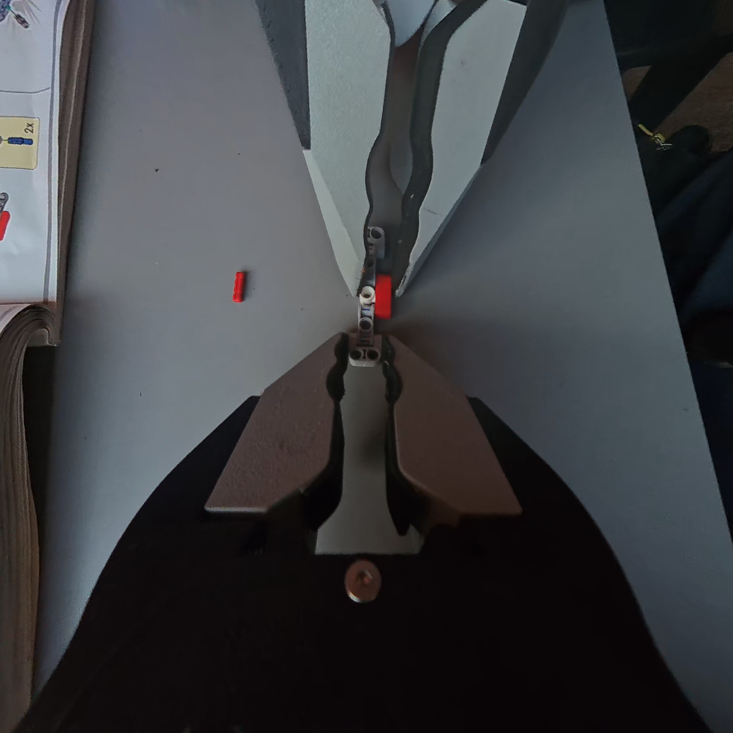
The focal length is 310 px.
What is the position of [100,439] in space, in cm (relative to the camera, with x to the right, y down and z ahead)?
(-12.6, 3.5, 14.6)

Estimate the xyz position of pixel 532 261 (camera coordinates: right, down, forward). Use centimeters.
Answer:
(8.8, -5.6, 16.3)

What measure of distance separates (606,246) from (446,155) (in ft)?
0.37

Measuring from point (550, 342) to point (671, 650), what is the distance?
0.14 m

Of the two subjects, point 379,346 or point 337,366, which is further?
point 379,346

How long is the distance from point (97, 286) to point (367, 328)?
141mm

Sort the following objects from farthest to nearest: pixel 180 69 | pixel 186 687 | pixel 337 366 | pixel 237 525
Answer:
1. pixel 180 69
2. pixel 337 366
3. pixel 237 525
4. pixel 186 687

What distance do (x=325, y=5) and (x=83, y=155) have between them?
0.17m

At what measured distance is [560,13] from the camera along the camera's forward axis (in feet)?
0.31

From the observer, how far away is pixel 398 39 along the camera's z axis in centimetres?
11.3

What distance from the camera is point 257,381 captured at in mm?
152

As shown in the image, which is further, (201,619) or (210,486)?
(210,486)

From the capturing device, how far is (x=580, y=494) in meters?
0.14

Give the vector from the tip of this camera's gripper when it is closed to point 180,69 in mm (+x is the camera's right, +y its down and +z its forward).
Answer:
(-109, -160, 29)

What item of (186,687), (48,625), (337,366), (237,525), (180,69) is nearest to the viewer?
(186,687)

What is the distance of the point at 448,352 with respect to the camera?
0.509 feet

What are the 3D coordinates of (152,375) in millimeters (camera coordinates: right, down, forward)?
(-105, 4, 152)

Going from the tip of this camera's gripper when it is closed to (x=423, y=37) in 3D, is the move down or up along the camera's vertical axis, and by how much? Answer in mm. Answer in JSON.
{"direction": "up", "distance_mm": 104}

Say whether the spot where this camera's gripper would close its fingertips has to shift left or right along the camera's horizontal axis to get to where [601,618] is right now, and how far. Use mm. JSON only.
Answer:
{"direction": "right", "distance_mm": 38}

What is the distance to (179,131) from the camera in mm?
174

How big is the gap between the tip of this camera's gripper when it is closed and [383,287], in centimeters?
2.6

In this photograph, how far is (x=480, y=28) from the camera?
93 mm

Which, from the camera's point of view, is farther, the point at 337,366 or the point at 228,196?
the point at 228,196

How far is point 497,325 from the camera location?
158 mm

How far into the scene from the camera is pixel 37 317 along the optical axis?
144mm

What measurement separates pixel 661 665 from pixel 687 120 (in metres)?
1.54

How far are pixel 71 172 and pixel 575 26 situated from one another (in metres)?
0.31
